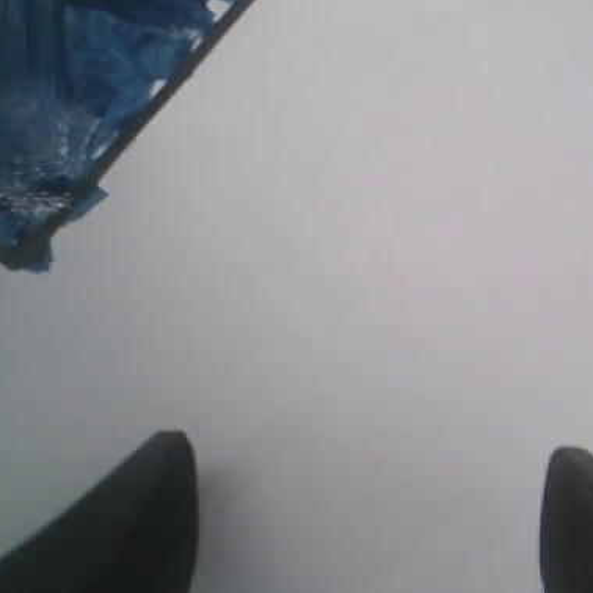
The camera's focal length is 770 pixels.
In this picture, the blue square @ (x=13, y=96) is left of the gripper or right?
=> left
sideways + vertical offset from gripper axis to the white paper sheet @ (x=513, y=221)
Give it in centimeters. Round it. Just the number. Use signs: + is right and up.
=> [3, 4]
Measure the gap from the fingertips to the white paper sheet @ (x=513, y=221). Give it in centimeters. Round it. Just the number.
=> 7
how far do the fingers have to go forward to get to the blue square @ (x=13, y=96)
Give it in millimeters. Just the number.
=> 51
